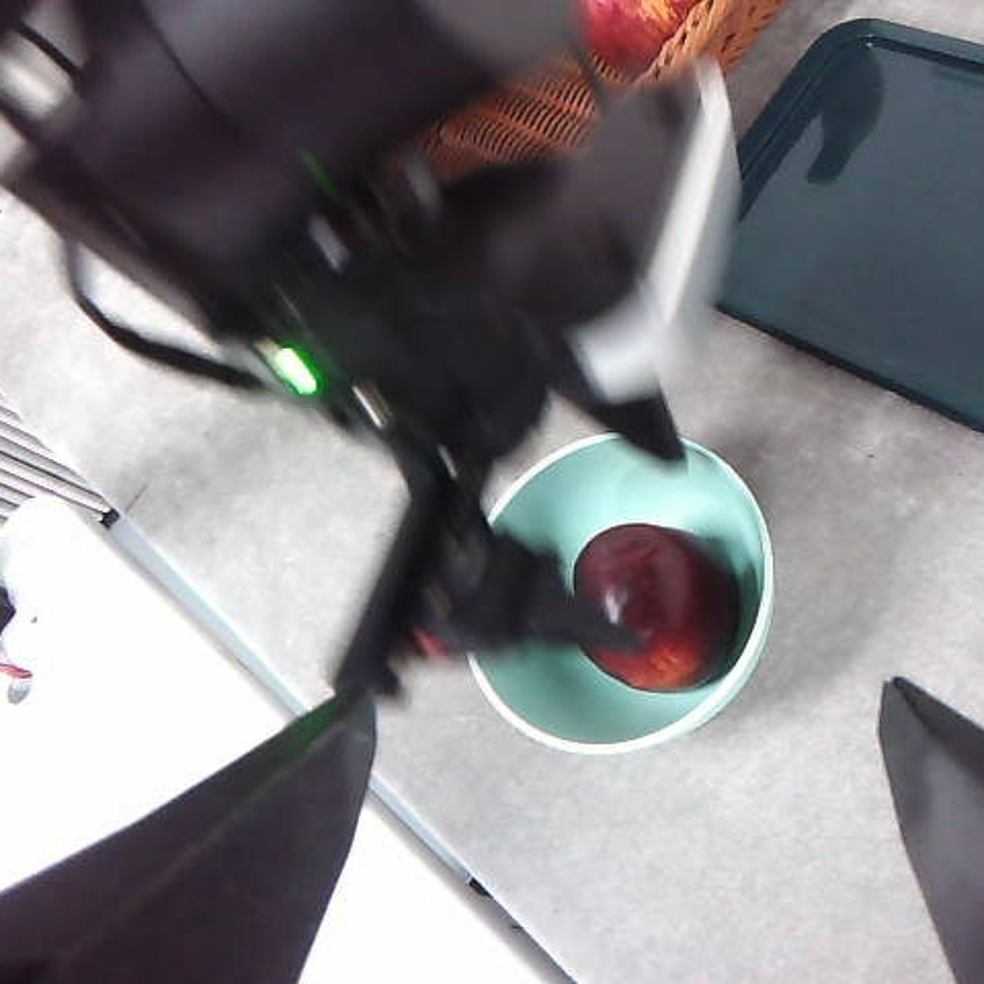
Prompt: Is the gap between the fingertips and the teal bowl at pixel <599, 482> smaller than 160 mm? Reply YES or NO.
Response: NO

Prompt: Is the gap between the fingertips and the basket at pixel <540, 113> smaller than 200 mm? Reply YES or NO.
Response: NO

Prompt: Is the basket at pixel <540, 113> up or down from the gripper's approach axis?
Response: up

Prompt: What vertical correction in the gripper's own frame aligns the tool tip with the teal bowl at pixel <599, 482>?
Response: down 62 mm

